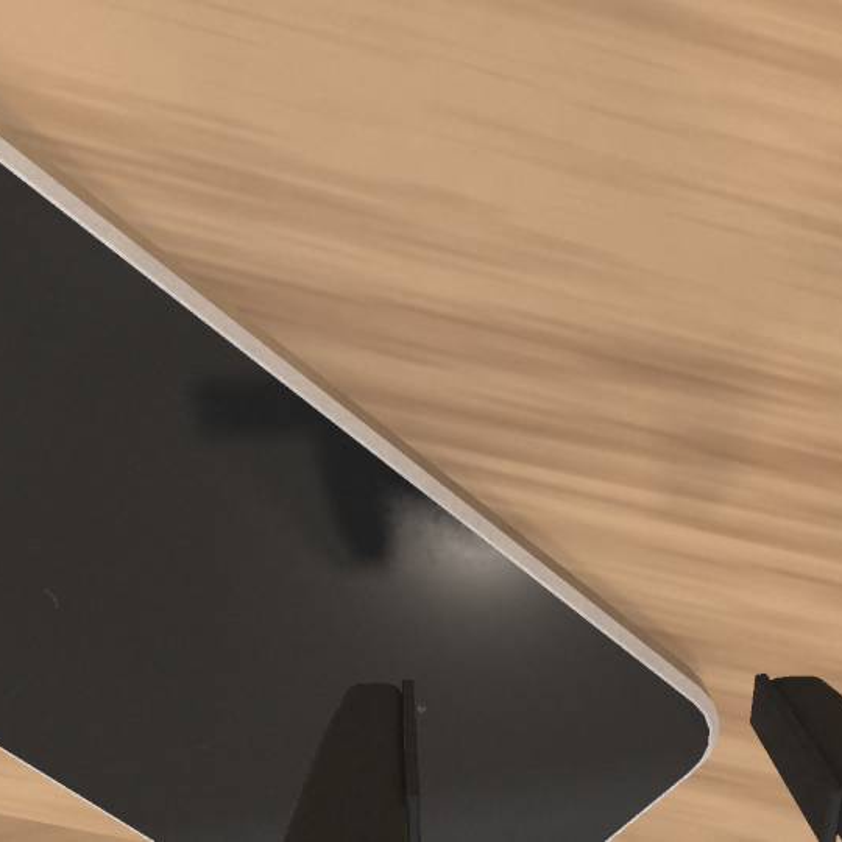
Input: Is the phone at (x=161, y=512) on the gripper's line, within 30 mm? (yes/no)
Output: No
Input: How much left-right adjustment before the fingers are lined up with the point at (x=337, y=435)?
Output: Left 30 mm
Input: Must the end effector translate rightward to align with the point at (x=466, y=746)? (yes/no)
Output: No
